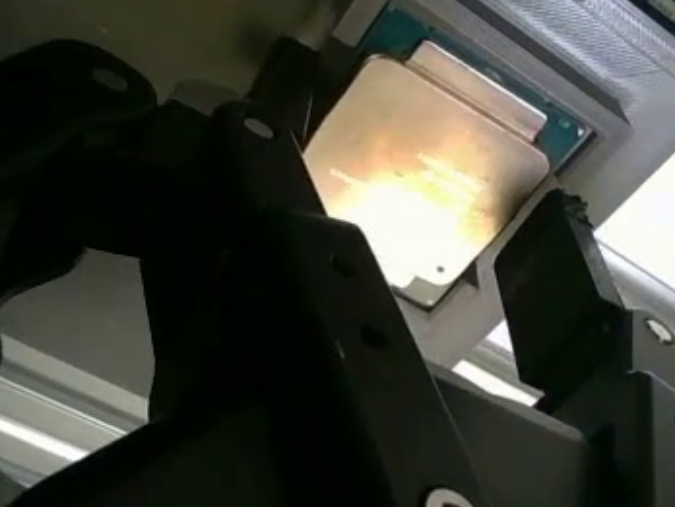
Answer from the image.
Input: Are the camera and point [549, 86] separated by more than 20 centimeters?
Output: No.
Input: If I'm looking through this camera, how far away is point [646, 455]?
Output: 8.5 centimeters.
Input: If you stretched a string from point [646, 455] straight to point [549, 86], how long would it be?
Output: 7.6 centimeters.
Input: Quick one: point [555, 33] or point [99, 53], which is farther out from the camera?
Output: Point [555, 33].
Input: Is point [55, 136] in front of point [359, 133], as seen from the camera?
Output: Yes.
